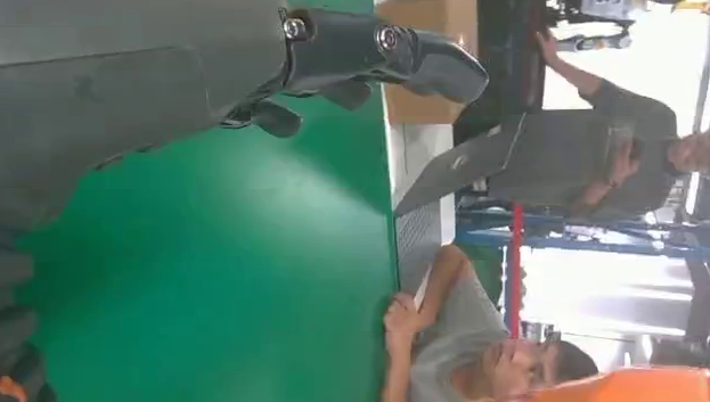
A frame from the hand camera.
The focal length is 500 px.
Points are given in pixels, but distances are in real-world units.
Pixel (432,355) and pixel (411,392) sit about 8.5 cm from each other.
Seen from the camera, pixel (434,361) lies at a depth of 96.7 cm.
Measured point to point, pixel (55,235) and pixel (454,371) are 80.7 cm apart.
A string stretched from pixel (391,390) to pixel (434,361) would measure 11.9 cm.
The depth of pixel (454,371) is 94.8 cm.
